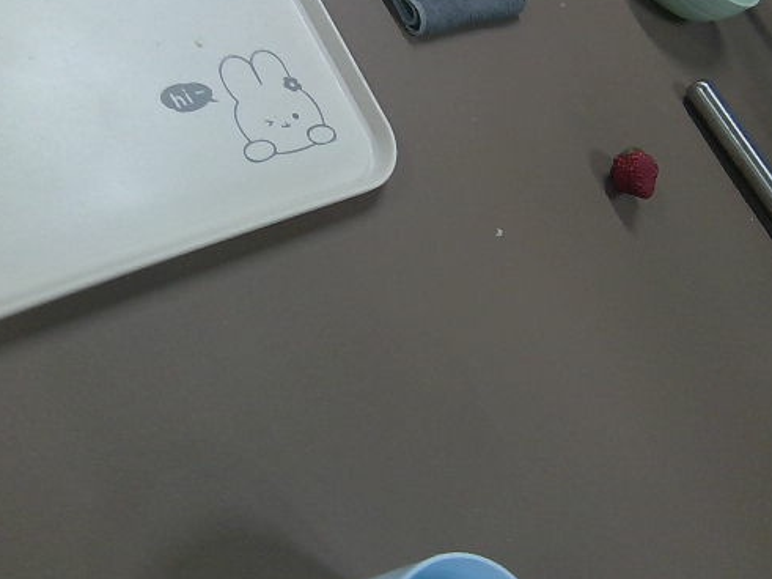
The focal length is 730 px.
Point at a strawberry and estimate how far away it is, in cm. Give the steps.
Position in the image: (635, 169)
Edge pixels: (612, 165), (656, 177)
Apparent size = √((656 - 612)² + (177 - 165)²) = 46 px
Actual size ≈ 3.0 cm
Distance from the camera = focal length × actual size / apparent size = 730 × 3.0 / 46 = 47.6 cm
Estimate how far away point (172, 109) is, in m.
0.362
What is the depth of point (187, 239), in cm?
33.4
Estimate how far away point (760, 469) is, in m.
0.471
